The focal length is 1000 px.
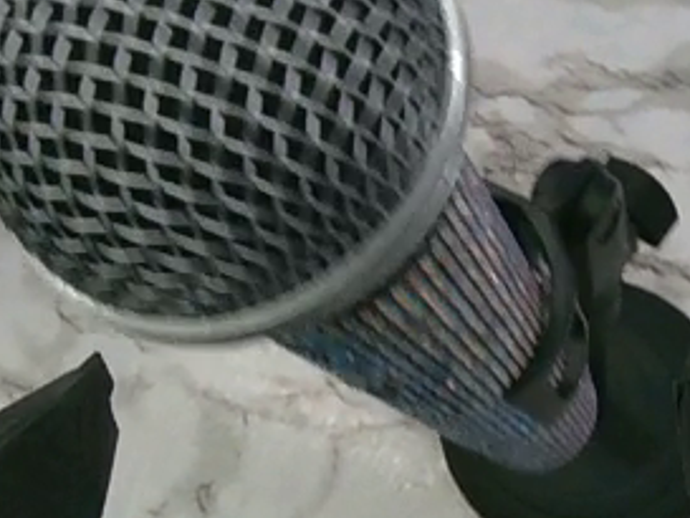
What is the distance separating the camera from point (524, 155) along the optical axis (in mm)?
451

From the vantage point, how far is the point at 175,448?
16.75 inches

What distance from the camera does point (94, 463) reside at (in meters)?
0.144

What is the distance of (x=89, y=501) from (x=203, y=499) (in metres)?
0.280

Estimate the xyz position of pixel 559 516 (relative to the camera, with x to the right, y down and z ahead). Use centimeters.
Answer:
(8.2, 9.8, 37.2)

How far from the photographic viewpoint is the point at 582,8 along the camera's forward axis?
479 mm

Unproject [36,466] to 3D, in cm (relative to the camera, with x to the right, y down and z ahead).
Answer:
(-3.7, 2.5, 12.4)

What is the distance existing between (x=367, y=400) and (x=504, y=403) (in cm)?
23.5

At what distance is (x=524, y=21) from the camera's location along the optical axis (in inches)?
19.03

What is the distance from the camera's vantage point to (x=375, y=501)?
1.304 ft

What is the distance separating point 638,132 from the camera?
44.4 cm

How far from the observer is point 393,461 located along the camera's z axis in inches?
15.87

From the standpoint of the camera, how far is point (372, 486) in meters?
0.400

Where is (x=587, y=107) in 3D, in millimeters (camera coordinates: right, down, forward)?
(113, -71, 455)
